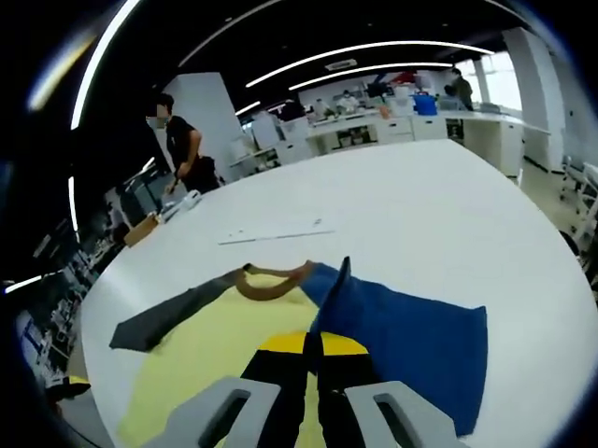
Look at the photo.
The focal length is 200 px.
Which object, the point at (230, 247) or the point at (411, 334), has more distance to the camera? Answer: The point at (230, 247)
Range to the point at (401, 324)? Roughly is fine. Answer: 17 centimeters
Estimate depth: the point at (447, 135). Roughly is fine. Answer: 150 centimeters
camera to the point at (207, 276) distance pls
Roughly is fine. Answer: 35 centimeters
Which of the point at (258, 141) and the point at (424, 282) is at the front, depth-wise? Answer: The point at (424, 282)
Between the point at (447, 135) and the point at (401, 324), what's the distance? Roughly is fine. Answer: 225 centimeters
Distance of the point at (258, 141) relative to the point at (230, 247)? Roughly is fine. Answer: 228 centimeters
